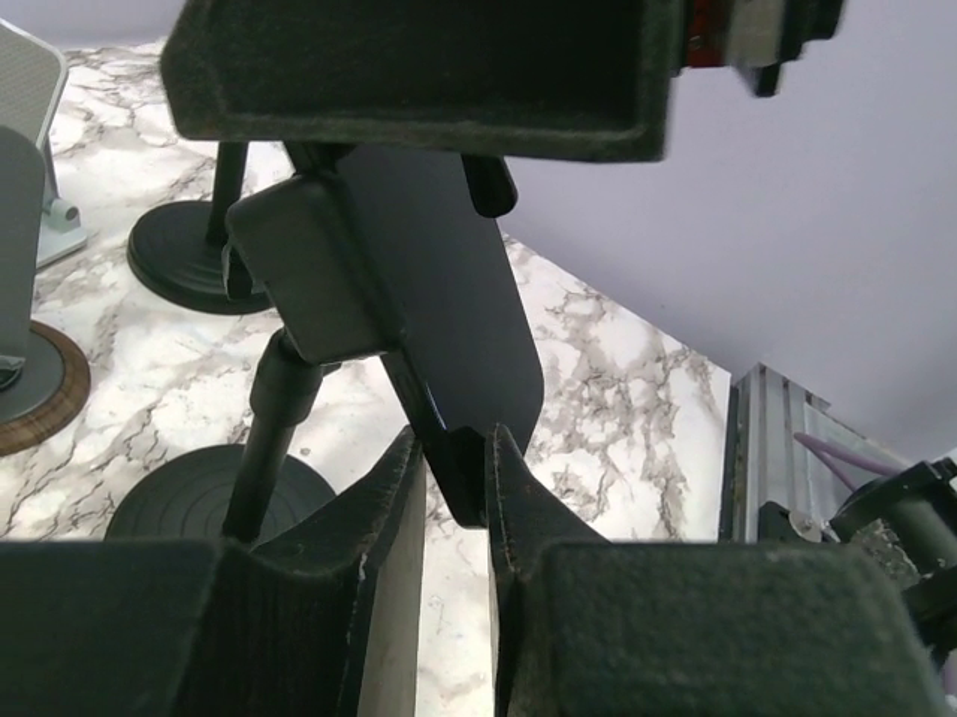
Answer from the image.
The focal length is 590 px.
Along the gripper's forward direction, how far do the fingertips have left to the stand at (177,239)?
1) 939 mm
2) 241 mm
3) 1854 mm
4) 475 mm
2) 241 mm
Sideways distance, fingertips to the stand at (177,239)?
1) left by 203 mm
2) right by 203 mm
1) left by 203 mm
